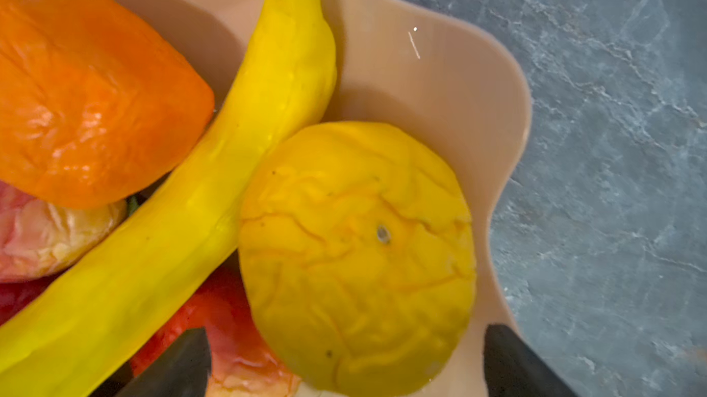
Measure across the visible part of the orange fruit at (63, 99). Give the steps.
Actual size ≈ 5.1 cm
Opposite edges: (10, 184), (122, 6)
Apparent size = √((122 − 10)² + (184 − 6)²) = 210 px
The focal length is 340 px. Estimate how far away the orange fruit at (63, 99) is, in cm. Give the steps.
Depth = focal length × actual size ÷ apparent size = 340 × 5.1 ÷ 210 = 8.3 cm
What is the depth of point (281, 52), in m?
0.106
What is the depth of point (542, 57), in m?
0.160
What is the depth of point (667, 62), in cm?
16.6
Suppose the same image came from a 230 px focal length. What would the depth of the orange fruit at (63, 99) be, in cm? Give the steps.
Depth = focal length × actual size ÷ apparent size = 230 × 5.1 ÷ 210 = 5.6 cm
